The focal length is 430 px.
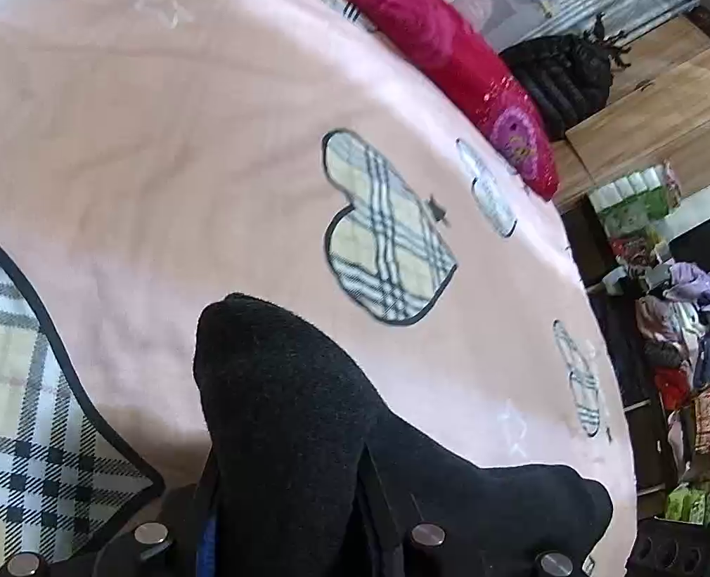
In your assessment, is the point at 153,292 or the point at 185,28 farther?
the point at 185,28

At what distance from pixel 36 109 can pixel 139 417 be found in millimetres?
172

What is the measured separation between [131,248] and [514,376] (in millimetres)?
399

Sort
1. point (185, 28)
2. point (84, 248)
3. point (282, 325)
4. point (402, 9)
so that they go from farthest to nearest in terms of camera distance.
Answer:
point (402, 9) → point (185, 28) → point (84, 248) → point (282, 325)

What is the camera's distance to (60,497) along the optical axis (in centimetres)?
10.9

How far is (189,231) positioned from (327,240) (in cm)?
10.8

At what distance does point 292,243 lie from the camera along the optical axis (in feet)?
0.881

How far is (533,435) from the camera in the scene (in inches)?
16.48

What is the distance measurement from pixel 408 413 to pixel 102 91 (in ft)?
0.920

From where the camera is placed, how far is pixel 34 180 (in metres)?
0.157

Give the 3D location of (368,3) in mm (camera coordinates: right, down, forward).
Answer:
(45, -527, 675)

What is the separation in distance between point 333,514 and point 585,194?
2.475m

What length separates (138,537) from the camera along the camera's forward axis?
0.209ft

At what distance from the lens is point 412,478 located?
0.127m

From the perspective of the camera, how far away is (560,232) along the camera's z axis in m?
1.081

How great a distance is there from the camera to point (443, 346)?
13.83 inches

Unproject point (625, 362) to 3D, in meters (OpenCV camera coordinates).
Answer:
(1.295, 0.301, 1.745)

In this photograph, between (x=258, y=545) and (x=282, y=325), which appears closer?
(x=258, y=545)

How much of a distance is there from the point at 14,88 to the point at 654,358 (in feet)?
7.009

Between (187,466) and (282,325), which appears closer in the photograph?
(282,325)

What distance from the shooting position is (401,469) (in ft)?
0.410

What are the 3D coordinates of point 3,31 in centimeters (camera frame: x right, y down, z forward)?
(-20.5, -17.3, 16.7)

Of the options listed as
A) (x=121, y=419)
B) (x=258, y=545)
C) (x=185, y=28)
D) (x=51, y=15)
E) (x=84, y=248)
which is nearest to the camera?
(x=258, y=545)
